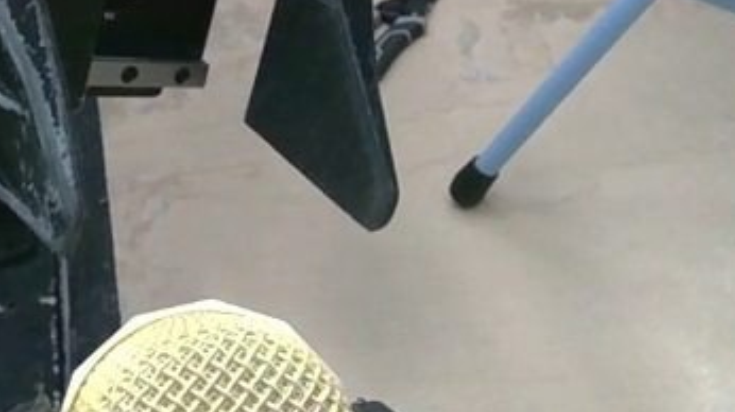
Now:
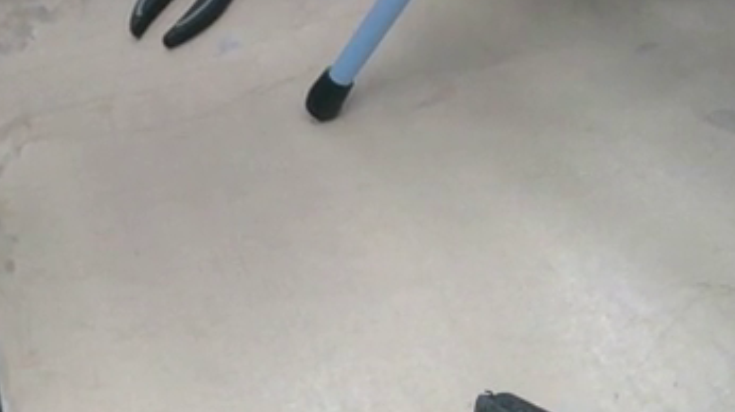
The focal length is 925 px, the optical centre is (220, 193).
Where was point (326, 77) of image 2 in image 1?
[472, 165]
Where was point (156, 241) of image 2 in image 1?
[293, 309]
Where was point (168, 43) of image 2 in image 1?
hidden
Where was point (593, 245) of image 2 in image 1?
out of view
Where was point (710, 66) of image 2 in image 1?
out of view
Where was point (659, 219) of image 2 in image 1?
out of view
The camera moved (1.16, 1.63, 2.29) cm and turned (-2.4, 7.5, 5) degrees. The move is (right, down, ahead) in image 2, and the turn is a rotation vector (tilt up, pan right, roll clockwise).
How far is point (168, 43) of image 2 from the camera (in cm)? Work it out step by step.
Match in image 1: hidden, so can't triangulate
Estimated depth ~ 57.6 cm
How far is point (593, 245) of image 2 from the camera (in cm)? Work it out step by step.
Match in image 1: out of view, so can't triangulate
Estimated depth ~ 41.0 cm
